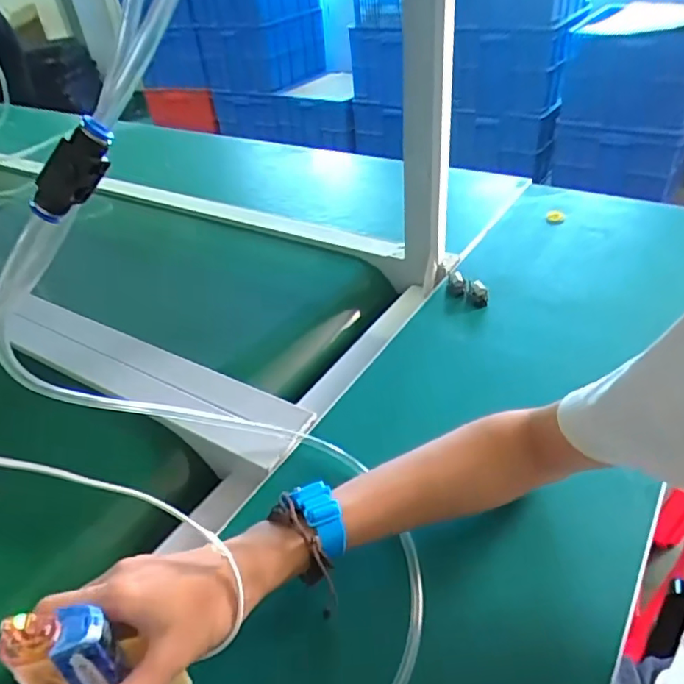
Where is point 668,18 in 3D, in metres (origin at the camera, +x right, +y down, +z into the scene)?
(1.233, -1.222, 2.148)

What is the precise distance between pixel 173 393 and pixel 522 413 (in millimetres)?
365

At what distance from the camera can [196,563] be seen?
1.189 feet

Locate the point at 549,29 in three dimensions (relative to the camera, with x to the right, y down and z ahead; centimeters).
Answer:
(71.9, -108.3, 197.0)

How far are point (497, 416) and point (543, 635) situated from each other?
0.152m

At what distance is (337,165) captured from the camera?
1.097 meters

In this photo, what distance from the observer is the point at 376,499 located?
39.8 cm

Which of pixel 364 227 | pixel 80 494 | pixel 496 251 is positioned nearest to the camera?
pixel 80 494

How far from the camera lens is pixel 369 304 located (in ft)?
2.814

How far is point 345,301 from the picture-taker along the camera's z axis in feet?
2.824

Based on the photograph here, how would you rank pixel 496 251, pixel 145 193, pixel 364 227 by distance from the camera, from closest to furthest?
pixel 496 251 → pixel 364 227 → pixel 145 193

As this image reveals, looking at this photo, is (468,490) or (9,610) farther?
(9,610)

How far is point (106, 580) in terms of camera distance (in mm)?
343

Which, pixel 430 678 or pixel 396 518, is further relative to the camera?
pixel 396 518

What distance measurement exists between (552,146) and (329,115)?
0.965 metres

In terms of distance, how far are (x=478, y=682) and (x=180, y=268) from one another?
734 mm

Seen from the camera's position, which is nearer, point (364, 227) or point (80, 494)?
point (80, 494)

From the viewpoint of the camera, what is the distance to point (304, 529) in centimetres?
37.2

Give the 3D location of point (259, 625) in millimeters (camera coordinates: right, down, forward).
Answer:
(-57, 195, 393)

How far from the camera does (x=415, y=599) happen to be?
398 millimetres

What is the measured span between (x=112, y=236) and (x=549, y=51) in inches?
69.51

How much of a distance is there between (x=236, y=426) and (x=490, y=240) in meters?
0.465

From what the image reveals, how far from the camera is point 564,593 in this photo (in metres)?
0.400
